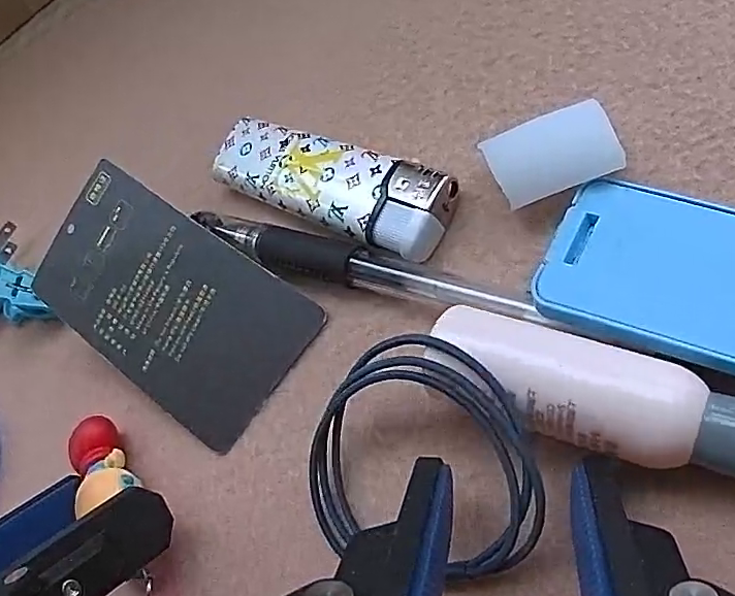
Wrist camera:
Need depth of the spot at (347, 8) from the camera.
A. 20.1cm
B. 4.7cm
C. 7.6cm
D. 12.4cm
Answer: A
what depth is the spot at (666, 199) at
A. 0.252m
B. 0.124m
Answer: B
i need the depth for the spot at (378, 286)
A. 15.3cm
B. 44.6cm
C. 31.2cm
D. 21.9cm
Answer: A
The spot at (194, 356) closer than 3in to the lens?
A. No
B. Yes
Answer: A
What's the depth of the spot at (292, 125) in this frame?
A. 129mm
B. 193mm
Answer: B
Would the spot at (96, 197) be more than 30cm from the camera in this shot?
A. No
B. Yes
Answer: A
